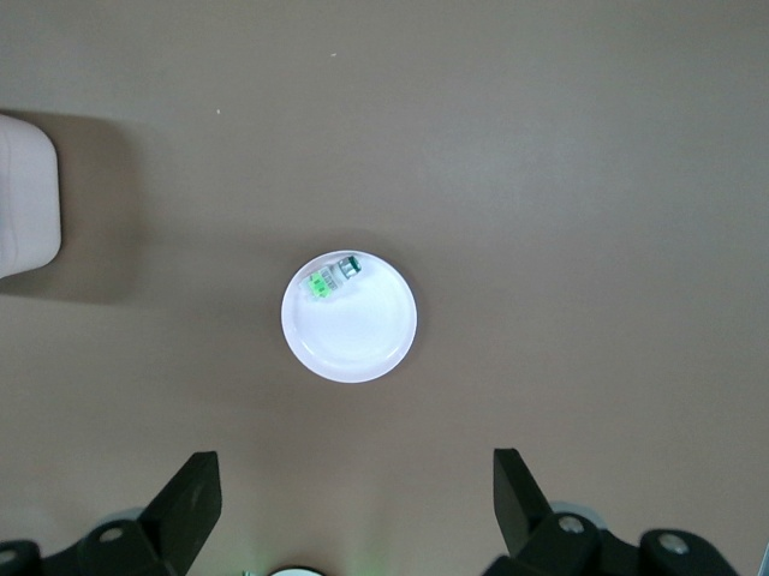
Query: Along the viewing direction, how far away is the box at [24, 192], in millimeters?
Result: About 563 millimeters.
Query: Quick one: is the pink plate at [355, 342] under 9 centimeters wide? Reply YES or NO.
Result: NO.
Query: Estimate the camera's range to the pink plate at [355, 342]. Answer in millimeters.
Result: About 652 millimeters.
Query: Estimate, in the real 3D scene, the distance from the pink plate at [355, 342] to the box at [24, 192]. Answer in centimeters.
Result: About 45.2 centimeters.
